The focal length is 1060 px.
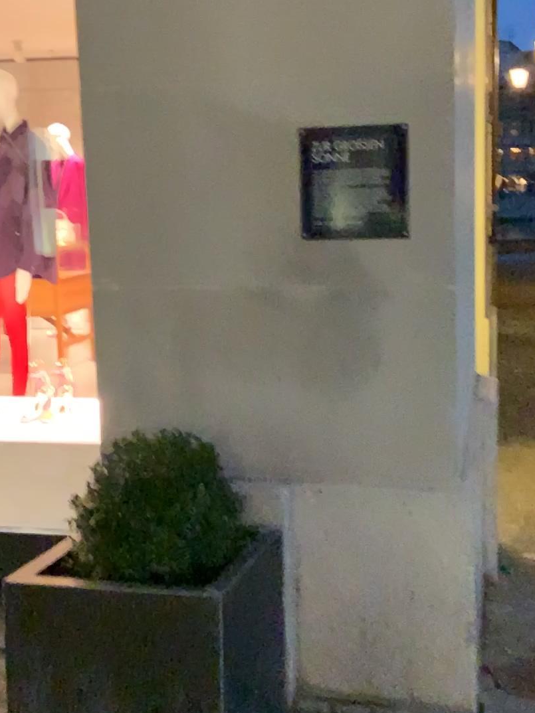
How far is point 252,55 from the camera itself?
8.69ft

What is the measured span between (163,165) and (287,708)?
1.43m

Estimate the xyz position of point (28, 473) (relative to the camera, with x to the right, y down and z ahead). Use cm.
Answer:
(-85, 42, 383)

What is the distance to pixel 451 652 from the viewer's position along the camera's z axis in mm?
2735

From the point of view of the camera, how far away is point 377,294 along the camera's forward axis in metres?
2.65

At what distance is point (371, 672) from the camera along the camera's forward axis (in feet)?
9.22

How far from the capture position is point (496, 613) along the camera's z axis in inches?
134

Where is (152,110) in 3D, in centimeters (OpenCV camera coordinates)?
(-30, -64, 275)

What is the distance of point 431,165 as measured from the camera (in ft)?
8.37

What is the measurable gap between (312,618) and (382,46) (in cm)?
149

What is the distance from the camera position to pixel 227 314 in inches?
109

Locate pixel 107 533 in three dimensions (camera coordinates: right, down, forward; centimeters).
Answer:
(-36, 40, 243)

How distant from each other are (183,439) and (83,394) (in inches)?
63.4

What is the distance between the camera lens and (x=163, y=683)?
228 cm

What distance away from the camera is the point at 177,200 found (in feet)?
9.08
